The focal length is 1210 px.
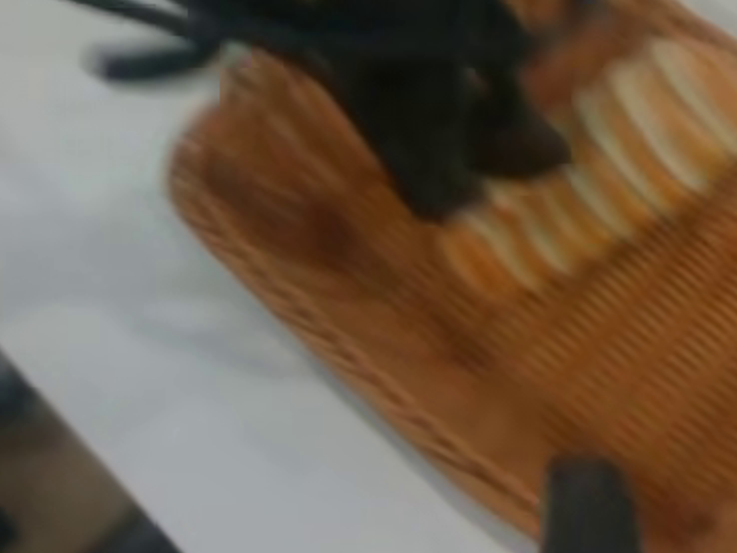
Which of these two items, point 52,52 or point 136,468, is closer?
point 136,468

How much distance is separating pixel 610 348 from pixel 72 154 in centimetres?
28.3

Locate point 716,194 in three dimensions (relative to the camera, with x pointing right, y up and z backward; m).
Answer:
(0.152, 0.036, -0.528)

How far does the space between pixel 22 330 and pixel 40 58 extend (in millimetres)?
150

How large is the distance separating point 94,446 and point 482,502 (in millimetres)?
201

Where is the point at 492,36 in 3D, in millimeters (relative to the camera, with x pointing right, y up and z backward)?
(43, 84, -419)

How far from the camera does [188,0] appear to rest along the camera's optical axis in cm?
38.2

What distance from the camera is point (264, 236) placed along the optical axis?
1.674 ft

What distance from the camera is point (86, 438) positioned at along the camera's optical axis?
55.6cm

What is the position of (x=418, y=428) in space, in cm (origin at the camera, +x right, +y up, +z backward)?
(1.8, -5.6, -44.9)

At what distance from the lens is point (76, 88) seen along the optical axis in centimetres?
62.7

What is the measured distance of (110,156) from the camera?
60.9 centimetres

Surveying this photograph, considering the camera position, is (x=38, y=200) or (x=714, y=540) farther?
(x=38, y=200)

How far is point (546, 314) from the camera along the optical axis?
1.751 ft

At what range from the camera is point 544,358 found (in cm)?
52.7

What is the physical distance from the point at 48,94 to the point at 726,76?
0.341 m

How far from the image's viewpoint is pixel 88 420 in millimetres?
559

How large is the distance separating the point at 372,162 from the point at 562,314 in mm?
115

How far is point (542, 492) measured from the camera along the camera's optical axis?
44.5 cm

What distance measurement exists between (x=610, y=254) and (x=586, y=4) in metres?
0.111

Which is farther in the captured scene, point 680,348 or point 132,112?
point 132,112

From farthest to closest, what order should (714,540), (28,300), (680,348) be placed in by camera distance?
(28,300), (680,348), (714,540)

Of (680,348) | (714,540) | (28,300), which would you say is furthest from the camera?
(28,300)
